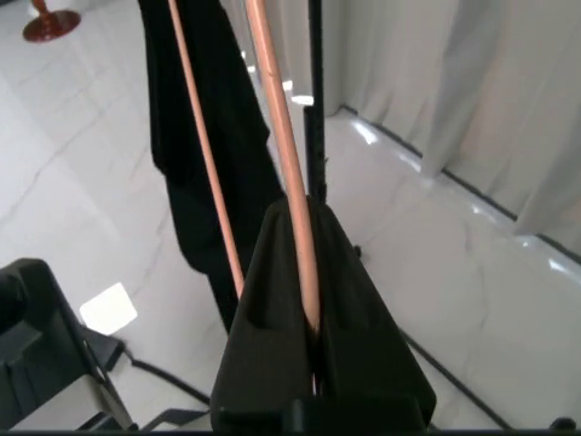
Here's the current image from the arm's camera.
<question>Determine whether the spot at pixel 432,196 is positioned at a distance of less than 210 cm from the camera.</question>
<answer>Yes.</answer>
<question>How far away from the viewer does the spot at pixel 1,224 sit? Report lengths in centimeters.</question>
<answer>Approximately 158 cm.</answer>
<question>Which is the more distant of the spot at pixel 46,84 and the spot at pixel 350,139?</question>
<answer>The spot at pixel 46,84.</answer>
<question>Estimate depth: the spot at pixel 385,64. Report lengths in centimeters.</question>
<answer>Approximately 152 cm.</answer>
<question>Which one is farther, camera-wise: the spot at pixel 423,213 or the spot at pixel 540,360?</question>
<answer>The spot at pixel 423,213.</answer>
<question>Say how far the spot at pixel 350,139 is from the spot at pixel 540,360. Report lengths in centimeters.</question>
<answer>Approximately 105 cm.</answer>
<question>What is the direct line distance between the spot at pixel 385,64 and the spot at pixel 423,213? Report lengths in centimeters.</question>
<answer>Approximately 58 cm.</answer>
